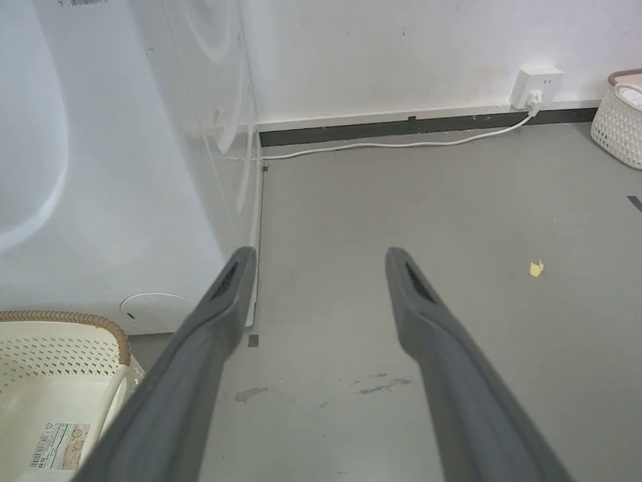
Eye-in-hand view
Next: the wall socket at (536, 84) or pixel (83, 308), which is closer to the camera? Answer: Pixel (83, 308).
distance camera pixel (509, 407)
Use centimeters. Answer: About 6.2 centimeters.
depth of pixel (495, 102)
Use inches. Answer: About 32.4 inches.
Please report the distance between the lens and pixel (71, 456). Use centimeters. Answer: About 40.3 centimeters.
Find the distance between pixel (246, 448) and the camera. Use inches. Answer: About 16.5 inches.
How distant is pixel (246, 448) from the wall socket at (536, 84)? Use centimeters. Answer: About 95.7 centimeters.
